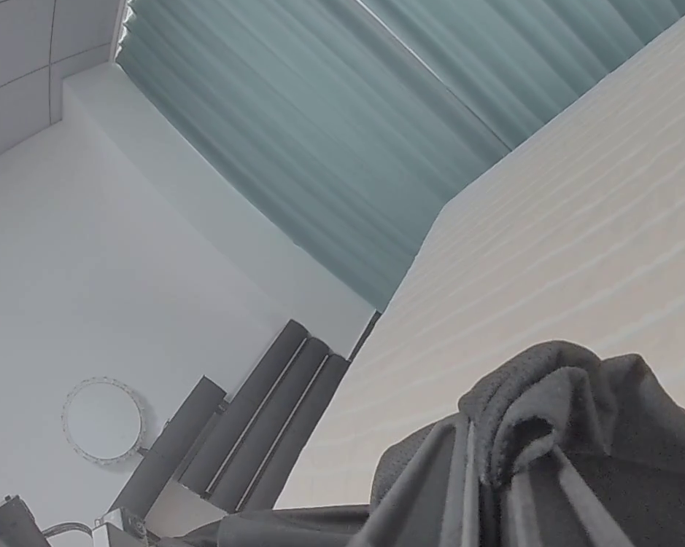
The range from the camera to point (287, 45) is one hundred eighty-seven centimetres.
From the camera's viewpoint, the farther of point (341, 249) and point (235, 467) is point (341, 249).
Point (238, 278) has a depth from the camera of two hundred sixty-one centimetres.
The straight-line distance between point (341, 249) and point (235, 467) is one hundred forty-nine centimetres.
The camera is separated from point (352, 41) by one hundred sixty-seven centimetres.
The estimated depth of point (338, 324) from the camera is two hundred seventy-six centimetres.
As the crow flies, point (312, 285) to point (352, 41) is one hundred sixty-four centimetres.
